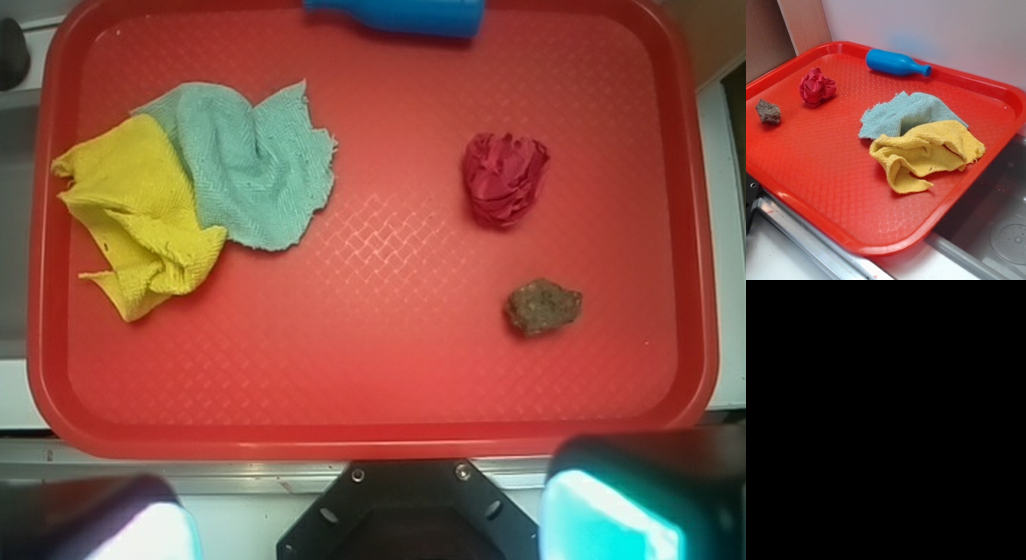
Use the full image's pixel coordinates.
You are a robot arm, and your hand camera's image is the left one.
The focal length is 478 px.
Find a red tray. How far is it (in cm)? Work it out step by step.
Pixel: (368, 375)
Endpoints: (32, 221), (707, 221)
Span in pixels = 707 − 32 = 675 px
Physical span ≈ 40.9 cm
Depth = focal length × physical span ÷ span in pixels = 478 × 40.9 ÷ 675 = 29.0 cm
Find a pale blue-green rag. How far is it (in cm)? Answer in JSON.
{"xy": [250, 158], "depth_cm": 27.0}
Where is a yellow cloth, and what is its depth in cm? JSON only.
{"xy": [140, 213], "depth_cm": 25.3}
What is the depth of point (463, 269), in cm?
28.8
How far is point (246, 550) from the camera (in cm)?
28.4
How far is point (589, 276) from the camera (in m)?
0.290
